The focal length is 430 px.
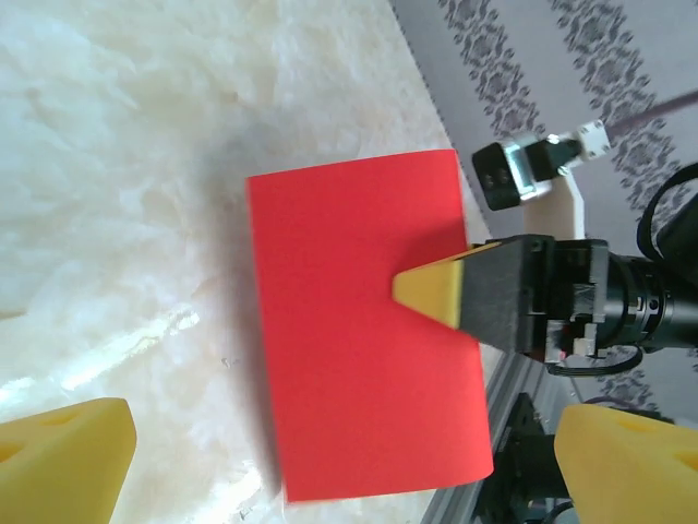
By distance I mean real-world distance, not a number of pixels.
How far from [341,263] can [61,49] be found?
19.1cm

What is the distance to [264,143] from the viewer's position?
32.9 centimetres

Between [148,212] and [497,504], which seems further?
[497,504]

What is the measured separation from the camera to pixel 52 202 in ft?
0.67

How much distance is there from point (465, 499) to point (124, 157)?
392mm

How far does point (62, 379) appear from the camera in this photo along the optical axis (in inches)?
7.42

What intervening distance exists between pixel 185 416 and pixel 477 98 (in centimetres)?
63.1

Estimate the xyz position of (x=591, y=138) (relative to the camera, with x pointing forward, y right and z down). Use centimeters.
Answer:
(22.5, 13.2, -6.8)

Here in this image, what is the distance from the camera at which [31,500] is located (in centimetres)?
6.5

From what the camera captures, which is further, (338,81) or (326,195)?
(338,81)

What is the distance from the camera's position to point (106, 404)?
85mm

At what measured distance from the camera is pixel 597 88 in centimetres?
58.7

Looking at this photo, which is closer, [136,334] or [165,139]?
[136,334]

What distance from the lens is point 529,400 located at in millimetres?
548

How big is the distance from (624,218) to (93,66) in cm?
66.9

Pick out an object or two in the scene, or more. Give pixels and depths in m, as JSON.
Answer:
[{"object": "red paper", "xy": [360, 328], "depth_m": 0.225}]

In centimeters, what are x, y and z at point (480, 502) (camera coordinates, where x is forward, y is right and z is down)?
(40.4, 13.1, 22.5)

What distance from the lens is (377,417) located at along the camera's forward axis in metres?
0.22
